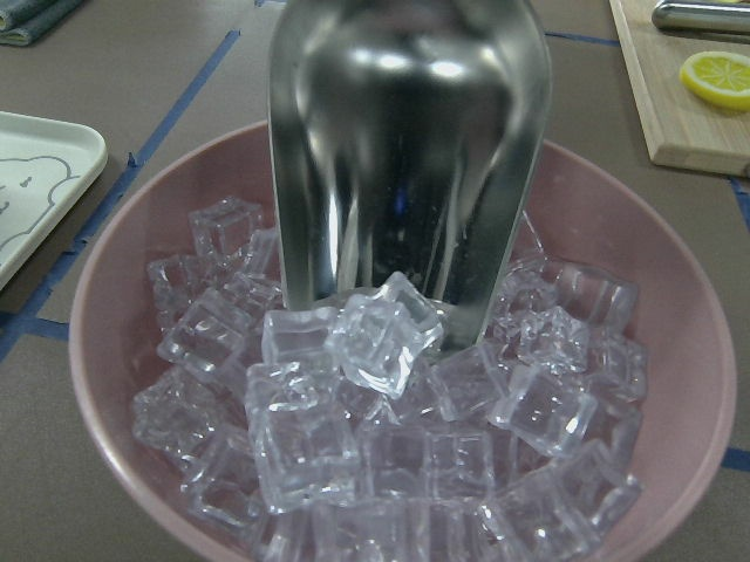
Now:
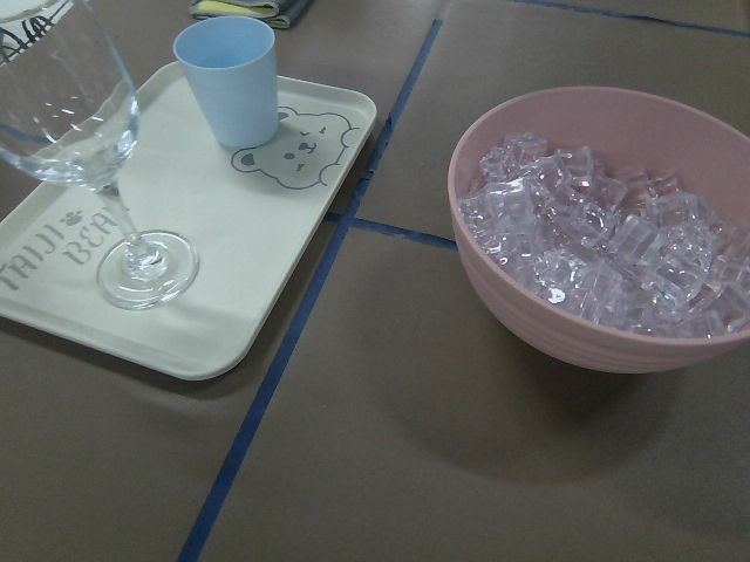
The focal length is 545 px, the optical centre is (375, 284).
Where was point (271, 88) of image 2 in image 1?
out of view
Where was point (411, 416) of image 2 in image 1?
out of view
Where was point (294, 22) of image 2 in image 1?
[41, 37]
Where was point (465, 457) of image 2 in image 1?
out of view
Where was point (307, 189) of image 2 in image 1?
out of view
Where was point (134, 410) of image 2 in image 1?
out of view
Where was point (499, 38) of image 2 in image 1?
hidden
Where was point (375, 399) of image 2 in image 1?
out of view
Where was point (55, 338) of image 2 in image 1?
out of view
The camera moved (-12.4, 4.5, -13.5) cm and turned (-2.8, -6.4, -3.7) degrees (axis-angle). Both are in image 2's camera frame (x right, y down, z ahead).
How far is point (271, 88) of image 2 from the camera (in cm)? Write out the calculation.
Match in image 1: out of view, so can't triangulate
Estimated depth ≈ 44.1 cm
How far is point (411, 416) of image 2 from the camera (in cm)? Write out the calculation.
Match in image 1: out of view, so can't triangulate
Estimated depth ≈ 32.8 cm
